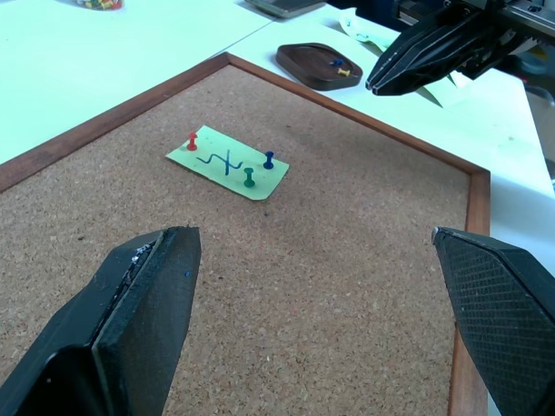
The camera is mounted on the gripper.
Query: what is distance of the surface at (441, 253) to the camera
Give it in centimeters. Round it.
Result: 10
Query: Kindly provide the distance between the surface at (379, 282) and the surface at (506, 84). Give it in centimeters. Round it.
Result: 55
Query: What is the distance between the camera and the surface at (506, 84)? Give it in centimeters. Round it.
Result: 59
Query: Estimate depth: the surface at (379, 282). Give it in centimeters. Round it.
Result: 21
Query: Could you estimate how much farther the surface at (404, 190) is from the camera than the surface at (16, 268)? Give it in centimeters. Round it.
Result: 12
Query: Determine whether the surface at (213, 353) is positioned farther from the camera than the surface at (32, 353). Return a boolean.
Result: true
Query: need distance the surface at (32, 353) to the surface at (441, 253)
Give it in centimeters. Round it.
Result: 10
